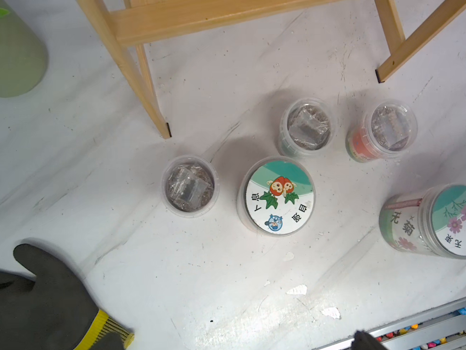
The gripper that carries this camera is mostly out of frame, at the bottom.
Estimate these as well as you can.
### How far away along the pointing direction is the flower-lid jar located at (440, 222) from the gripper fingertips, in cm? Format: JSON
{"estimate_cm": 17.5}

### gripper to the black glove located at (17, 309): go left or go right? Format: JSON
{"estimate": "left"}

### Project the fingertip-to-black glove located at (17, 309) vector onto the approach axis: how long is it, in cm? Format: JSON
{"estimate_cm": 14.5}

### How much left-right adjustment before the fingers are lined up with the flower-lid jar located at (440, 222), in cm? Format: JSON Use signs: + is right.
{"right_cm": 22.8}

